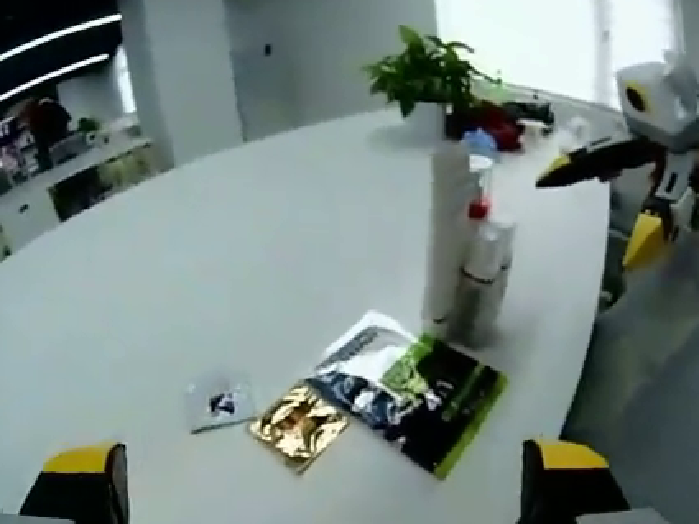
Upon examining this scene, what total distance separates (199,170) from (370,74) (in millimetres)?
635

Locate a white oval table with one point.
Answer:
(165,271)

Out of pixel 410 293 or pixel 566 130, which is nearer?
pixel 410 293

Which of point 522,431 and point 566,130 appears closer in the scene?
point 522,431

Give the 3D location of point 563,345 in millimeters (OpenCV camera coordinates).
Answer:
(228, 81, 311)

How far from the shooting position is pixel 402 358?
310 millimetres

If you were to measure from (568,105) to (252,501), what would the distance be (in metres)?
2.36

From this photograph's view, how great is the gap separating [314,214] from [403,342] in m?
0.33

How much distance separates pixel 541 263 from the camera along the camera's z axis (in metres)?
0.44

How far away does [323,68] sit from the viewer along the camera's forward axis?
2578mm

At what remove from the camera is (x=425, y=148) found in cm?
98.8

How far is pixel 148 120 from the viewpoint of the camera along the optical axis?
230.4 cm

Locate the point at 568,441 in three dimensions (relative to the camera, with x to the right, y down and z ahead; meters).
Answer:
(0.192, 0.143, 0.225)

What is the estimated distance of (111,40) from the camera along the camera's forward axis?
11.341ft

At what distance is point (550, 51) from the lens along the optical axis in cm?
162.8

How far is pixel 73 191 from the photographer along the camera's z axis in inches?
92.88

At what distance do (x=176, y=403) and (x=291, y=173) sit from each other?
651 millimetres

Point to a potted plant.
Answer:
[425, 69]

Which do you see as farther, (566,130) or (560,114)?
(560,114)

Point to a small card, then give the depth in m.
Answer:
(219, 401), 0.277 m

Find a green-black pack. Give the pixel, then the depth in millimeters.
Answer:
(426, 385), 283 millimeters
